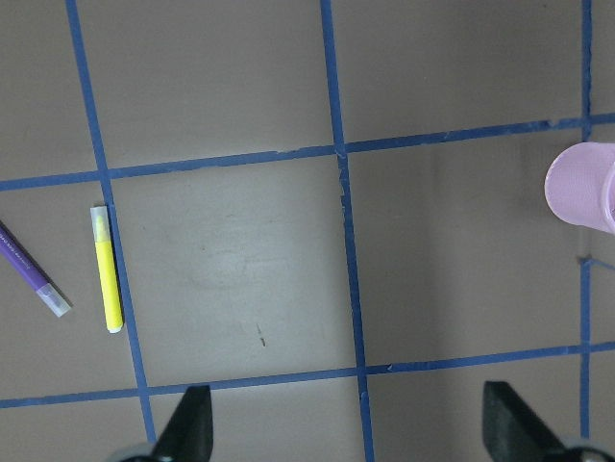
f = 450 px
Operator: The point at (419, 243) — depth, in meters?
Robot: 0.46 meters
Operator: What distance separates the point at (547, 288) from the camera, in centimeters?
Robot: 47 centimeters
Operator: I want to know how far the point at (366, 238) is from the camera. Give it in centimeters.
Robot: 46 centimeters
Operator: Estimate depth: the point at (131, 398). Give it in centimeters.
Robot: 49 centimeters
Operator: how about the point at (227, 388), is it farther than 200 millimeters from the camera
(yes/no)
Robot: yes
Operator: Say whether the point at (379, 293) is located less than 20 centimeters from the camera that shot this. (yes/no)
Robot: no
